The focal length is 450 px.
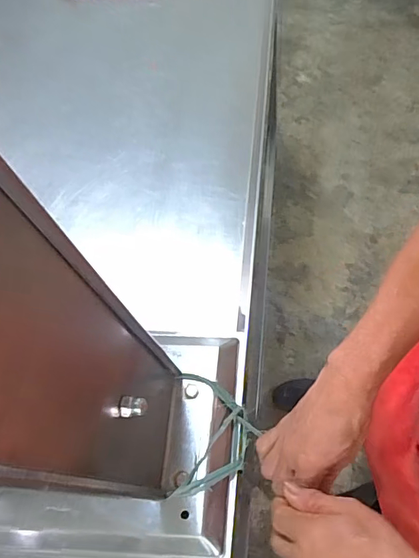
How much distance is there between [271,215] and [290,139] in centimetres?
33.1

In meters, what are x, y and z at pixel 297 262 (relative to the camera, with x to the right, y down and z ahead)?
(0.289, -0.047, 1.419)

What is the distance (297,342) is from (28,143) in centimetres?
86.2

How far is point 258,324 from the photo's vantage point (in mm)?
1310

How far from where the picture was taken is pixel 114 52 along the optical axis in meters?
0.81

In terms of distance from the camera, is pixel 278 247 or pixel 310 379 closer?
pixel 310 379

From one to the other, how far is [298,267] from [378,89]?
2.906ft

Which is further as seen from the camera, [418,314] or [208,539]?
[208,539]

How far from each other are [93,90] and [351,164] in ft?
3.44

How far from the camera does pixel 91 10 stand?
2.814ft

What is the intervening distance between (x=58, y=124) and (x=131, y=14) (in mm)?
257

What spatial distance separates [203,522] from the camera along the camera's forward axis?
1.406ft

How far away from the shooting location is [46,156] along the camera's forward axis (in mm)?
712

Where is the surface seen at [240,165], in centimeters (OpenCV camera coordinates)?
(5.2, -16.0, 67.6)

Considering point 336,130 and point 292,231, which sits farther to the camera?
point 336,130

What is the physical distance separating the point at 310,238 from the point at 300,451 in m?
1.12

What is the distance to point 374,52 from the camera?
1844mm

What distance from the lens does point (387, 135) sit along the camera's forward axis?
1666mm

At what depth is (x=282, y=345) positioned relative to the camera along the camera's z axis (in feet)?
4.25

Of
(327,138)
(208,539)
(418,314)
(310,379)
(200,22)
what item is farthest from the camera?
(327,138)

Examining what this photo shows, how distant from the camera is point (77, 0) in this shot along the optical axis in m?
0.88

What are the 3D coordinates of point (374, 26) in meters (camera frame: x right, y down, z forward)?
(0.700, -1.034, 1.900)

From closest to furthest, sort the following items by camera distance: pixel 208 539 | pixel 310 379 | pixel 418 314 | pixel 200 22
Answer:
pixel 418 314 < pixel 208 539 < pixel 200 22 < pixel 310 379
